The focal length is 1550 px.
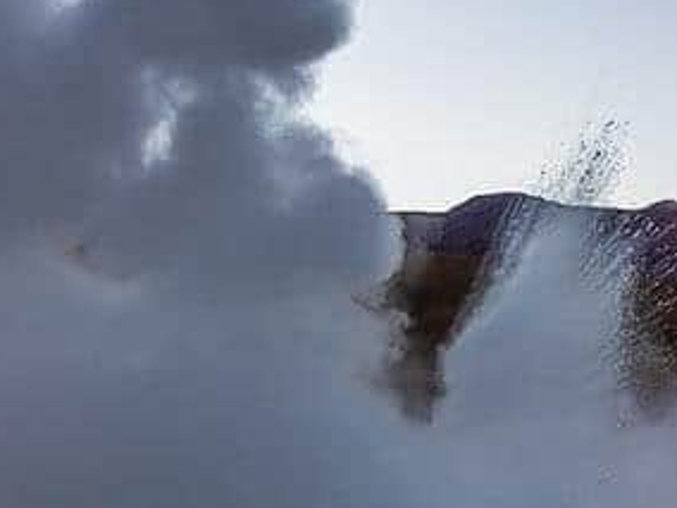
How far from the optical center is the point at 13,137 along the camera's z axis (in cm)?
1715

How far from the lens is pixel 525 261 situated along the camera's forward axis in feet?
68.6

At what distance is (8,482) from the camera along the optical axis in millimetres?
17105

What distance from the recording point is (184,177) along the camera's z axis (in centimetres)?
1707

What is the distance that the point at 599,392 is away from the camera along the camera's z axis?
21.6 meters

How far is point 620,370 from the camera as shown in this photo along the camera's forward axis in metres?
24.6

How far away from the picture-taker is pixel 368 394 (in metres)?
17.6

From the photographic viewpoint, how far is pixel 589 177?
821 inches

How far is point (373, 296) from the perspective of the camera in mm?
18858
